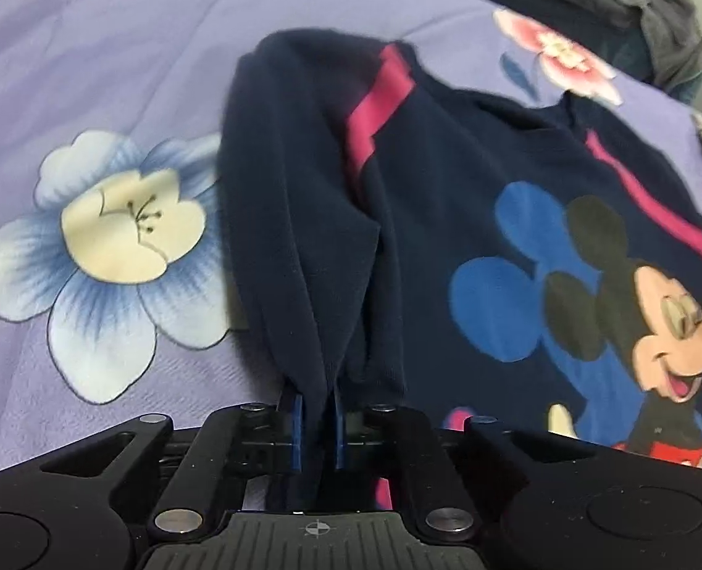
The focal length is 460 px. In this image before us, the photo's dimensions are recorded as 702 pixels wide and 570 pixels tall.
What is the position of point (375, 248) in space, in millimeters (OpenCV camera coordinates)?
(10, -14, 183)

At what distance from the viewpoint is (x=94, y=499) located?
0.059m

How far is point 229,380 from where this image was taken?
0.173 metres

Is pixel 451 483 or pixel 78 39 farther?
pixel 78 39

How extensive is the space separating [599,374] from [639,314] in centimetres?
6.4

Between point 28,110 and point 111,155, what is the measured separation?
0.067m

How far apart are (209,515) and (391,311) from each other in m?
0.126

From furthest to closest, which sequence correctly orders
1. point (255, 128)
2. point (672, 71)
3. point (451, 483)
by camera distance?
point (672, 71), point (255, 128), point (451, 483)

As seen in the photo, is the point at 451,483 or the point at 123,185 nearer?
the point at 451,483

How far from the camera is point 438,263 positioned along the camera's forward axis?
0.214 meters

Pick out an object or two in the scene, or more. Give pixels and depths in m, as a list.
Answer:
- lilac bedsheet (124, 42): 0.231 m
- sleeve (296, 227): 0.178 m

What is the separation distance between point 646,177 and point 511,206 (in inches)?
6.72

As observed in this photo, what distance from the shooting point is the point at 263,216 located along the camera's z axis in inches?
6.75

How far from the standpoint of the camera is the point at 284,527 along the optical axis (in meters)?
0.060

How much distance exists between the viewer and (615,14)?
53.8 cm

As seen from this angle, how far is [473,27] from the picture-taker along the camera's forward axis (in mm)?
356

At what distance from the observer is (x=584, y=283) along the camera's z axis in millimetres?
240

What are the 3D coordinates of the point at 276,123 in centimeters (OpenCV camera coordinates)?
(-3.2, -7.1, 19.0)
